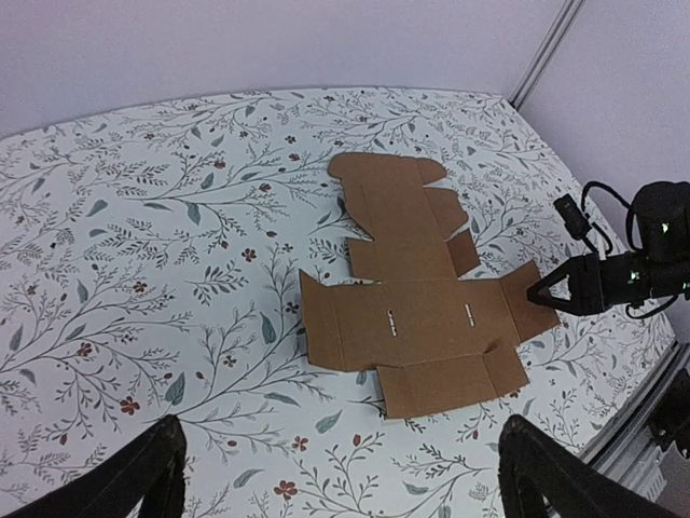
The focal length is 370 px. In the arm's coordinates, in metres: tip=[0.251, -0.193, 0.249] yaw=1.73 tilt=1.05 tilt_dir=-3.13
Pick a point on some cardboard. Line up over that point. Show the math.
Cardboard: pixel (439, 335)
Where the gripper would land: (274, 462)
Error right in the image ≈ 0.176 m
Error up in the image ≈ 0.142 m
Image right, in the arm's axes = (cos(yaw), sin(yaw)) = (cos(1.73), sin(1.73)) = (-0.159, 0.987)
Image up, in the arm's axes = (-sin(yaw), cos(yaw)) = (-0.987, -0.159)
Move = error right · image right + error up · image up = 0.176 · (-0.159, 0.987) + 0.142 · (-0.987, -0.159) = (-0.168, 0.151) m
Goal = tip + move = (0.251, -0.193) + (-0.168, 0.151) = (0.083, -0.042) m
Length of the move = √((-0.168)² + 0.151²) = 0.226 m
Lined up already (within 0.02 m)? 0.226 ≥ 0.02, so no
